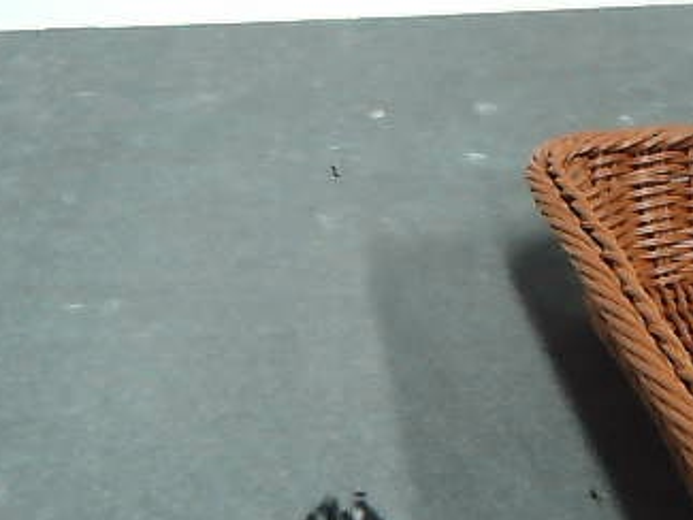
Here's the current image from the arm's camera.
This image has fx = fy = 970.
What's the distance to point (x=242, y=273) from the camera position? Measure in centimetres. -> 41.6 centimetres
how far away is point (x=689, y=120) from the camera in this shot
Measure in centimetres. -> 55.8 centimetres
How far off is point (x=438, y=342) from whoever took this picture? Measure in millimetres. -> 370 millimetres
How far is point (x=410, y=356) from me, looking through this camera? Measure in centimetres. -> 36.2 centimetres
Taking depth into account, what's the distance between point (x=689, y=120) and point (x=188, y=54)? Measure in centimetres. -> 33.2 centimetres
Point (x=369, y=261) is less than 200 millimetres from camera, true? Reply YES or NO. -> NO
